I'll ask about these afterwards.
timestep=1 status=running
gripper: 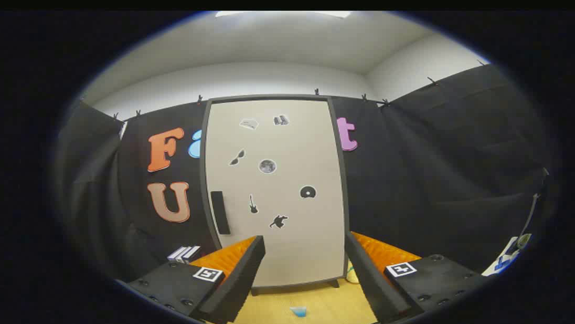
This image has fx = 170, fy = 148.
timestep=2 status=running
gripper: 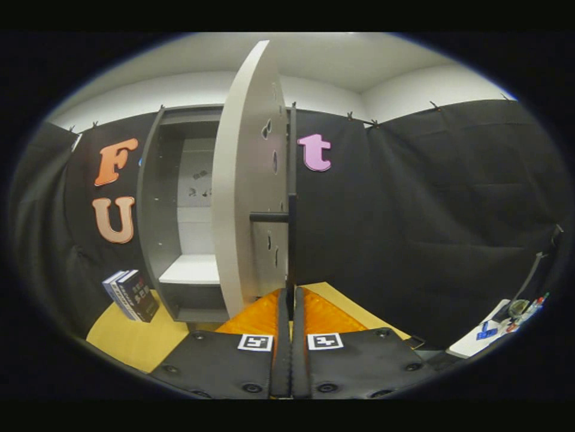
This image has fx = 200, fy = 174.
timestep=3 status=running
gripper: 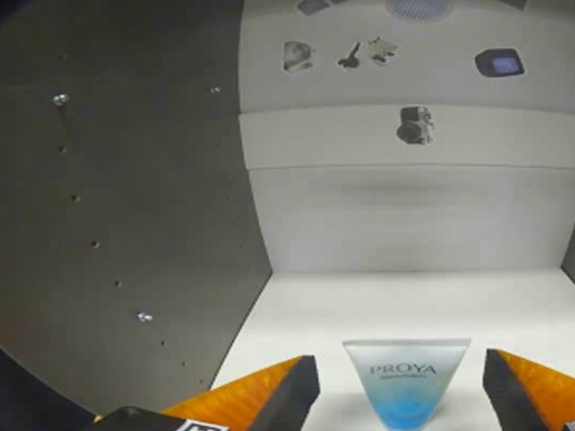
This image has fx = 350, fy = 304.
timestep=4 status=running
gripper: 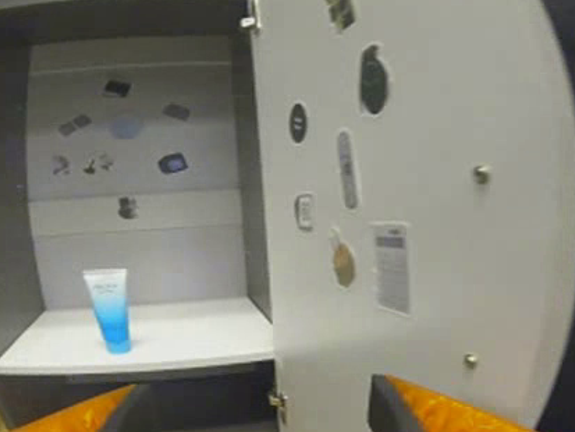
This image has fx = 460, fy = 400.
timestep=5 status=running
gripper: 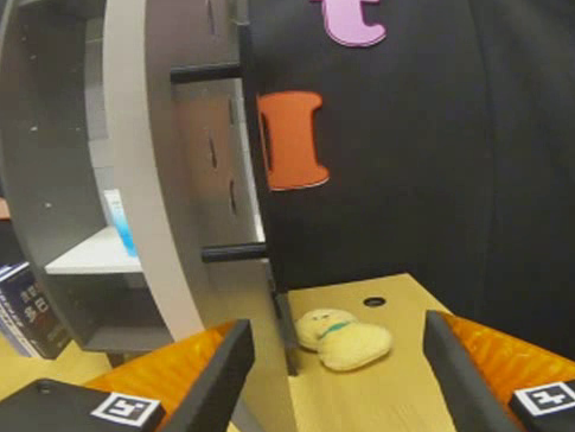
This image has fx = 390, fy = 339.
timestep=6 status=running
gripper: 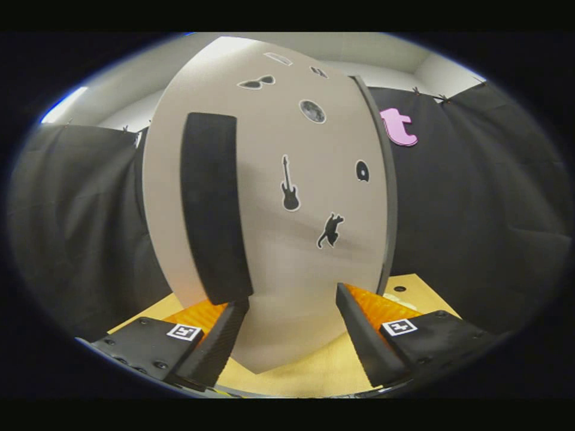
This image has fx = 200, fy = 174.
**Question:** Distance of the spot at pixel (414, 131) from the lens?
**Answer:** The spot at pixel (414, 131) lies at roughly 77.6 cm from the camera.

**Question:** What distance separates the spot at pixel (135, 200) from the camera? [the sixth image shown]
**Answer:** Relative to the camera, the spot at pixel (135, 200) sits at a depth of 100.8 cm.

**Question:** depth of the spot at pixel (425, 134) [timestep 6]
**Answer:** The camera sees the spot at pixel (425, 134) at a depth of 76.2 cm.

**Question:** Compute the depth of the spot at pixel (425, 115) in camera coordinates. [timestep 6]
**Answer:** The spot at pixel (425, 115) lies at roughly 74.2 cm from the camera.

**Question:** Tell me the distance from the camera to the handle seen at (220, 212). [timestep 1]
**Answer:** The camera sees the handle seen at (220, 212) at a depth of 39.5 cm.

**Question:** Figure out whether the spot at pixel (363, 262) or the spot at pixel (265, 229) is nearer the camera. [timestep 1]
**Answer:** Measured from the camera, the closer of the spot at pixel (265, 229) and the spot at pixel (363, 262) is the spot at pixel (363, 262).

